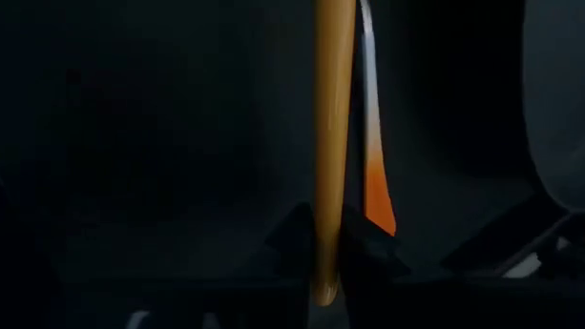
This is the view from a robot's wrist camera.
the spot at [61, 23] depth value = 9 centimetres
more distant of the spot at [7, 156] / the spot at [207, 181] = the spot at [207, 181]
depth at the spot at [122, 63] = 10 centimetres
depth at the spot at [347, 74] = 8 centimetres
distance camera to the spot at [105, 105] = 10 centimetres
